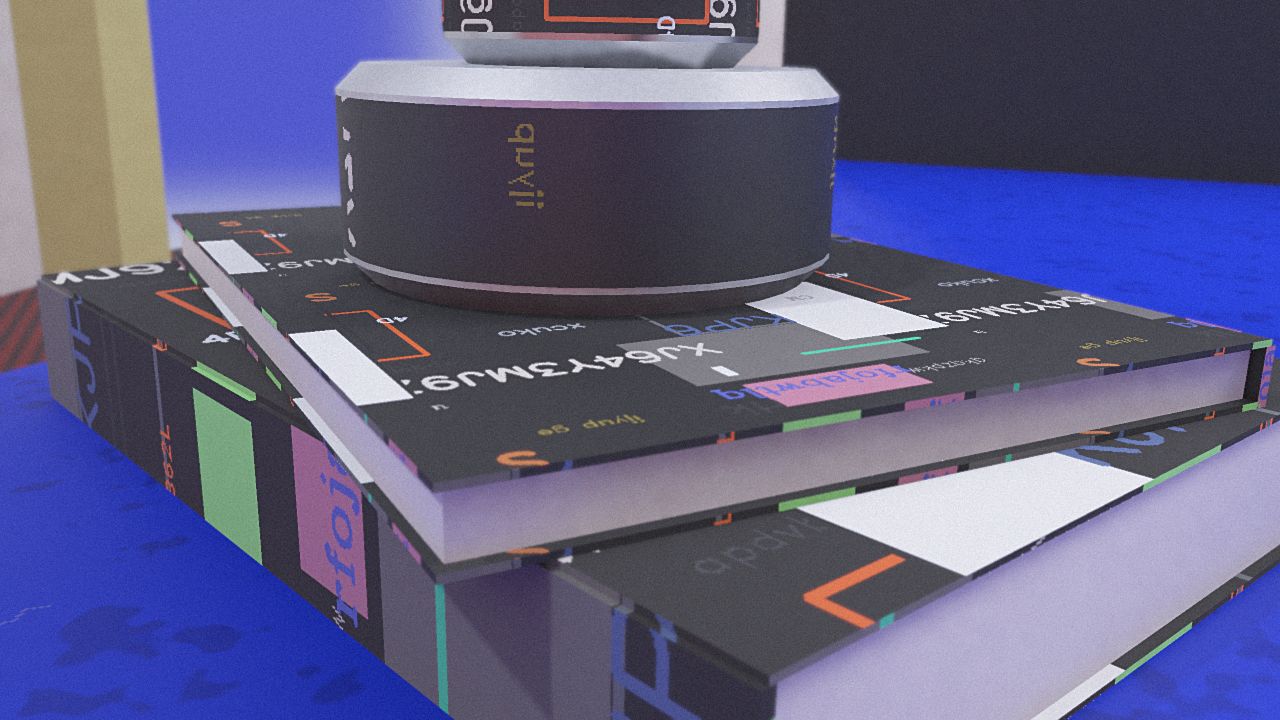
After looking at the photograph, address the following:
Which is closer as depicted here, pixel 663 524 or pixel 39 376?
pixel 663 524

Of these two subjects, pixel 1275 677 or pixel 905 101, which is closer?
pixel 1275 677

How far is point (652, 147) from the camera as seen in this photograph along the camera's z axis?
0.518ft

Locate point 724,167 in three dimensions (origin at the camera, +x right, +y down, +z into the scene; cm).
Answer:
(1.2, -2.8, 16.3)

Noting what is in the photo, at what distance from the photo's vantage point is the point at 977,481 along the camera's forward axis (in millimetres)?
134

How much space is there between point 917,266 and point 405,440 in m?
0.124

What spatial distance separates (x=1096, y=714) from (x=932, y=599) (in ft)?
0.142

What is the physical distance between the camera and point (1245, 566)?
171mm

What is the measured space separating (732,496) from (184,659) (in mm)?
74

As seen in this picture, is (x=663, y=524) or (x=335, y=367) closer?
(x=663, y=524)

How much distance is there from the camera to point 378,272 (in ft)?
0.576

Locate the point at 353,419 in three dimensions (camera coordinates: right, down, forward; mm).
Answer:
(-34, 7, 133)

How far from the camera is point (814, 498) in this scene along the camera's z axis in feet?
0.413

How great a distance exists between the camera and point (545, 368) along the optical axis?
140 mm

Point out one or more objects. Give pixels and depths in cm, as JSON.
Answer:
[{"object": "can", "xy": [585, 184], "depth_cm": 15.8}]

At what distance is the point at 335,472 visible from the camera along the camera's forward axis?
0.144 m

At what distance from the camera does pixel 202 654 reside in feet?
0.473

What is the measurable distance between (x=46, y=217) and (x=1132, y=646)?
94.20 inches
